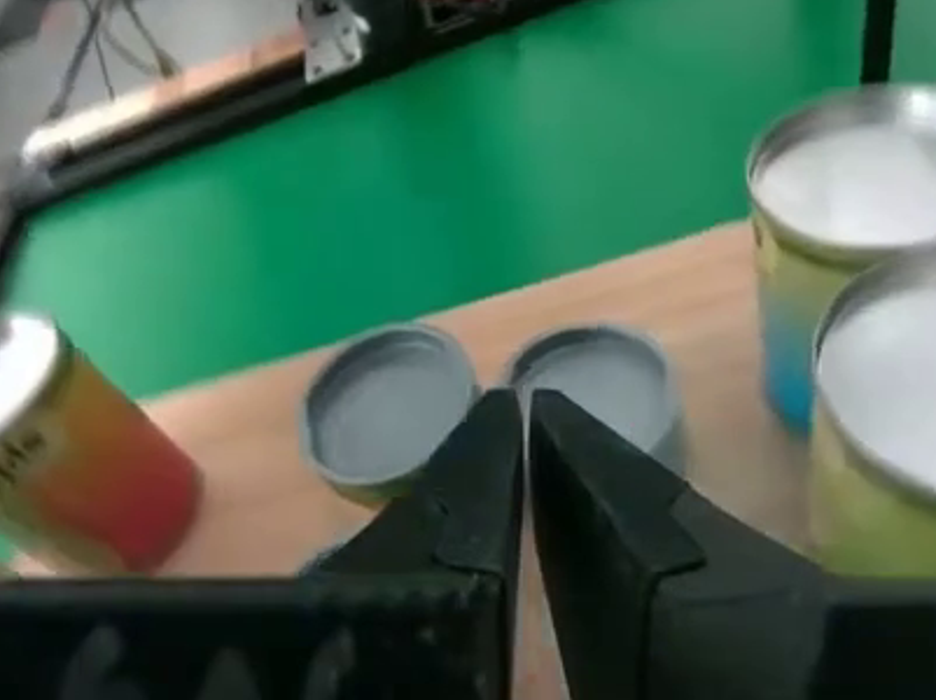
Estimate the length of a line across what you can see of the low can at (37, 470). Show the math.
Physical span: about 6.1 cm
Opposite edges: (2, 531), (96, 372)
Apparent span = sqrt((96 - 2)^2 + (531 - 372)^2) = 185 px
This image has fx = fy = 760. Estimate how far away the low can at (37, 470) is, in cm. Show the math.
Distance from the camera = focal length * physical span / apparent span = 760 * 6.1 / 185 = 25.1 cm
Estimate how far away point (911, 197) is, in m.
0.194
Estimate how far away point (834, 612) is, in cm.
3.5
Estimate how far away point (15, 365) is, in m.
0.261
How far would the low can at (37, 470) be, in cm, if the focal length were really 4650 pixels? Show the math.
Distance from the camera = focal length * physical span / apparent span = 4650 * 6.1 / 185 = 153.3 cm
